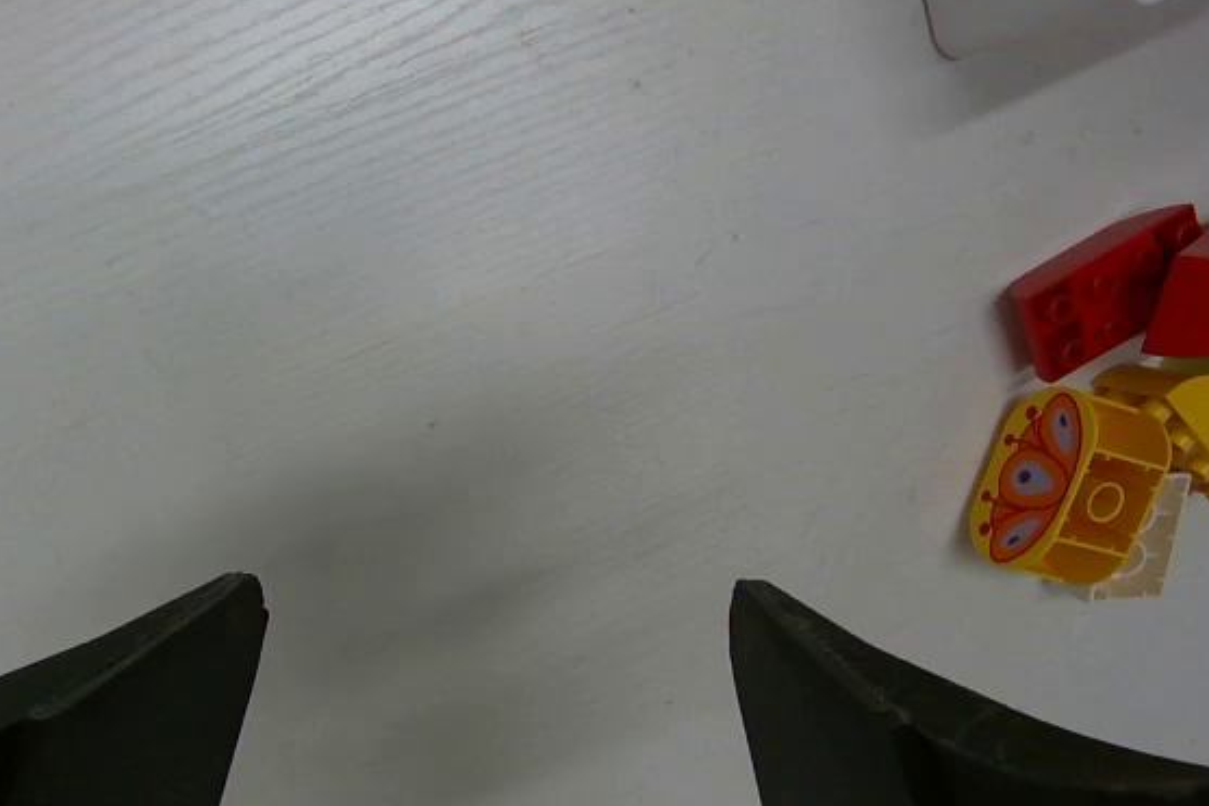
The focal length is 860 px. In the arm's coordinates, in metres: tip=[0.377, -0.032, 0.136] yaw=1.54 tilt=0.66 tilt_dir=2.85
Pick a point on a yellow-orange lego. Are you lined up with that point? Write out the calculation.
Yellow-orange lego: pixel (1082, 461)
Spot straight below the gripper: (431, 460)
Gap right in the image ≈ 0.199 m
Gap up in the image ≈ 0.000 m
Image right, in the arm's axes = (cos(yaw), sin(yaw)) = (cos(1.54), sin(1.54)) = (0.031, 1.000)
Image up, in the arm's axes = (-sin(yaw), cos(yaw)) = (-1.000, 0.031)
Move = gap right * image right + gap up * image up = 0.199 * (0.031, 1.000) + 0.000 * (-1.000, 0.031) = (0.006, 0.199) m
Target = tip + move = (0.377, -0.032) + (0.006, 0.199) = (0.383, 0.167) m
Distance to move = sqrt(0.006^2 + 0.199^2) = 0.199 m
Lined up (within 0.02 m)? 0.199 >= 0.02, so no
